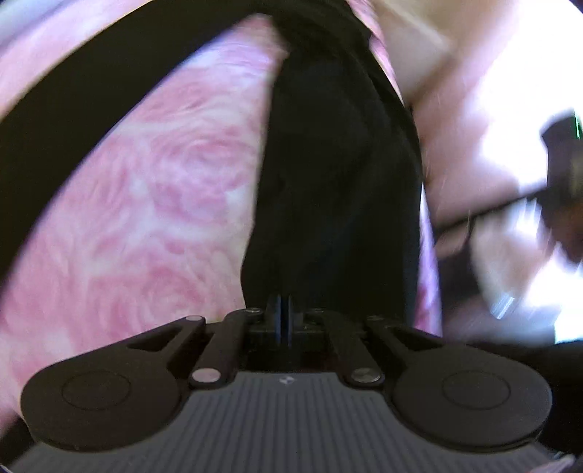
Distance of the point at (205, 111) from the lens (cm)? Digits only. 27.9
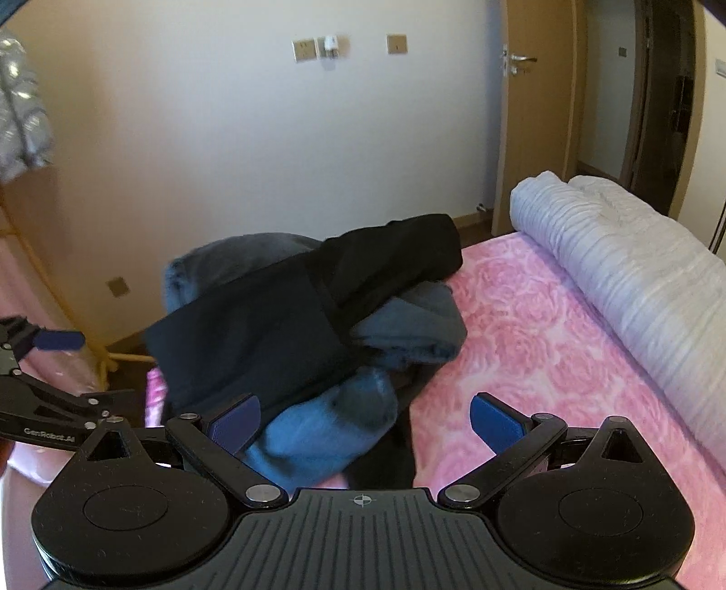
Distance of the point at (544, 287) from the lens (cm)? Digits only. 62.9
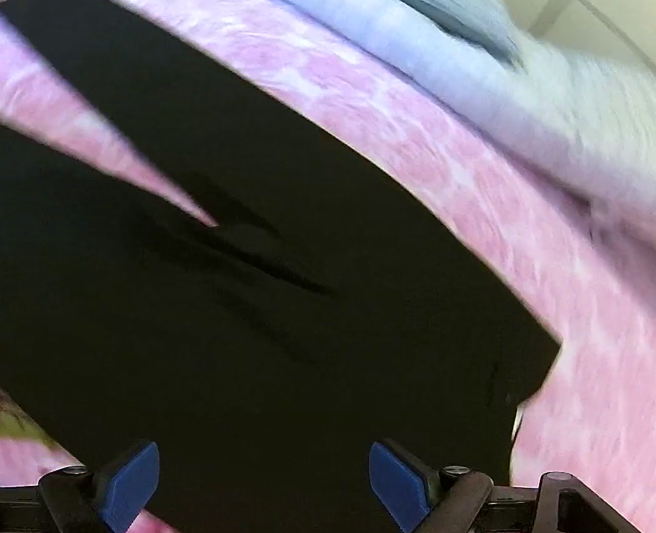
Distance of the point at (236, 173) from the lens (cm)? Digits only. 47.5
